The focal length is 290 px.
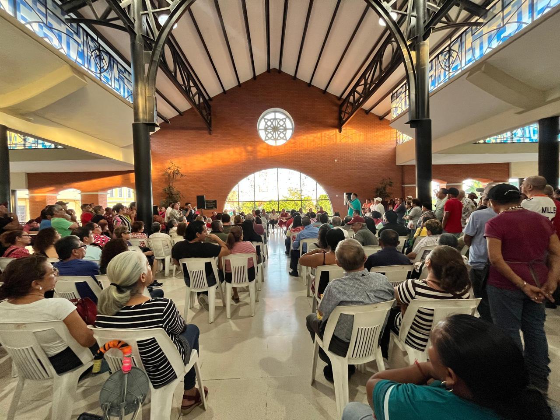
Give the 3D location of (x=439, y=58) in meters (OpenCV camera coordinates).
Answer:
(4.32, -4.09, 7.87)

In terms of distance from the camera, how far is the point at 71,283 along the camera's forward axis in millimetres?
2334

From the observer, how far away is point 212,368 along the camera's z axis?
2.33m

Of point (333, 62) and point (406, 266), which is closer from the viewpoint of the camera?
point (406, 266)

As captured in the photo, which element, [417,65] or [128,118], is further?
[128,118]

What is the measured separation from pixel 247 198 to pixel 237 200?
485 mm

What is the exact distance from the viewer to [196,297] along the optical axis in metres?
4.06

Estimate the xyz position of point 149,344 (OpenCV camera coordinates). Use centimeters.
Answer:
(-63, 66, 142)

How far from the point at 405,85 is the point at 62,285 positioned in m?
10.7

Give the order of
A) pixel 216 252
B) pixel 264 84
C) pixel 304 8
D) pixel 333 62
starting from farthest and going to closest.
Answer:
pixel 264 84 > pixel 333 62 > pixel 304 8 > pixel 216 252

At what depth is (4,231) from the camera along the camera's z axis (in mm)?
3863

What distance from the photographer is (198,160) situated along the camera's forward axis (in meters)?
13.4

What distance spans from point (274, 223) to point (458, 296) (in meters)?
11.3

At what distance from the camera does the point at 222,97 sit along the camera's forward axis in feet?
44.6

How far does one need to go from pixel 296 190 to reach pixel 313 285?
1118cm

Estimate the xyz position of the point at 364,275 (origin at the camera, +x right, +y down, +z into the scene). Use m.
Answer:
(0.51, 0.40, 1.78)

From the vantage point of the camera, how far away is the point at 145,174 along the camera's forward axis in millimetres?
5828

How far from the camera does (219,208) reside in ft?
44.0

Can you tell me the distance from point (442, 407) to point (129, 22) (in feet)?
22.6

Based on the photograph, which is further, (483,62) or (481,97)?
(481,97)

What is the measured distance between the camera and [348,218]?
18.9ft

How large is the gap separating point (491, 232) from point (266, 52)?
11.8 m

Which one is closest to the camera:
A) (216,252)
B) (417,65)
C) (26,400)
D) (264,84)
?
(26,400)
